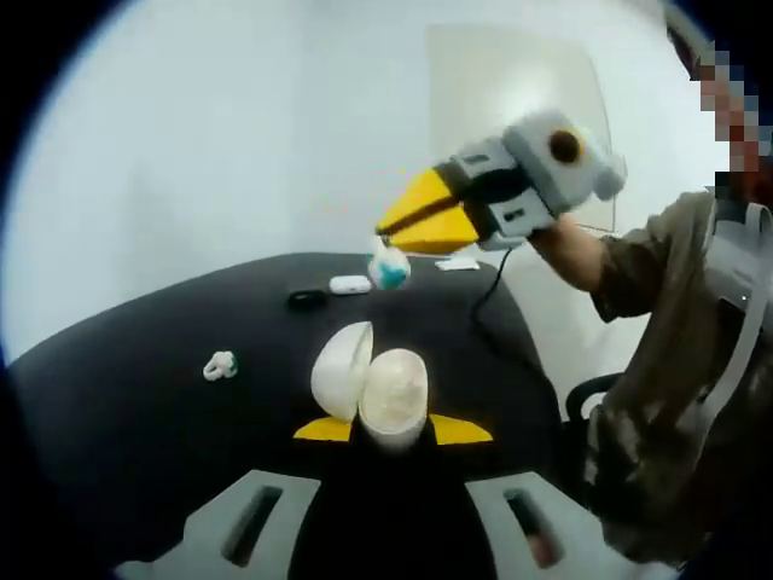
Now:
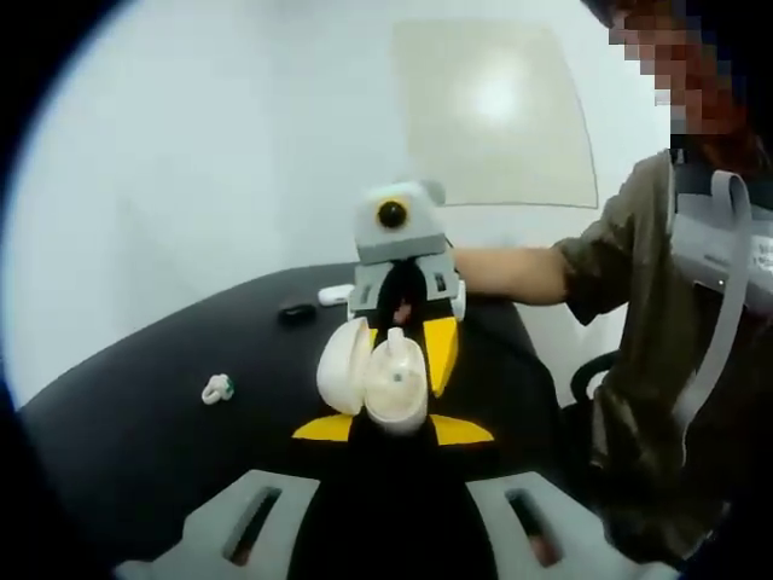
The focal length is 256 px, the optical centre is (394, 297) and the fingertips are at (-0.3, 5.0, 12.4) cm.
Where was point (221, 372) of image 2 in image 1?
[225, 349]
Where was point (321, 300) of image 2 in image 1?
[333, 288]
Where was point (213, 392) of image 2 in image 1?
[215, 368]
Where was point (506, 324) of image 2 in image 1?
[513, 330]
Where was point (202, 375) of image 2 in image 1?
[205, 350]
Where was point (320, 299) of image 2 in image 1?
[331, 287]
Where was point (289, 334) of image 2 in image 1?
[298, 317]
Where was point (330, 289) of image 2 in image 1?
[342, 278]
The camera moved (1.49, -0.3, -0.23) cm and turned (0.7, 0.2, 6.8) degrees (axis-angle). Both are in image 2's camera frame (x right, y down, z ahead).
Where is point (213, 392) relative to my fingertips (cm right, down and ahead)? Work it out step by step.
Match in image 1: (215, 368)
Lens distortion: too large to triangulate
Depth ≈ 14.6 cm
Right of the camera ≈ -13.5 cm
Down from the camera ≈ 7.1 cm
Offset = (right, down, depth) − fingertips = (-13.5, 7.1, 14.6) − (-0.3, 5.0, 12.4) = (-13.2, 2.1, 2.2) cm
Between the fingers? no
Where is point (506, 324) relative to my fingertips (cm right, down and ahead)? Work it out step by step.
Match in image 1: (513, 330)
Lens distortion: too large to triangulate
Depth ≈ 23.6 cm
Right of the camera ≈ 11.1 cm
Down from the camera ≈ 2.7 cm
Offset = (right, down, depth) − fingertips = (11.1, 2.7, 23.6) − (-0.3, 5.0, 12.4) = (11.4, -2.3, 11.2) cm
Between the fingers? no
